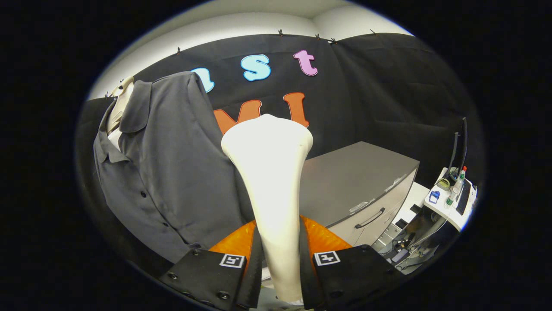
Q1. How much distance separates the camera from the grey desk near column 358, row 181?
A1. 362 mm

Q2. Between the cream garment steamer near column 269, row 172 and the grey shirt near column 172, row 172, what's closest to the camera?
A2. The cream garment steamer

Q3. ok so the spot at pixel column 351, row 238 and the spot at pixel column 191, row 237, which one is further away from the camera in this shot
A3. The spot at pixel column 351, row 238

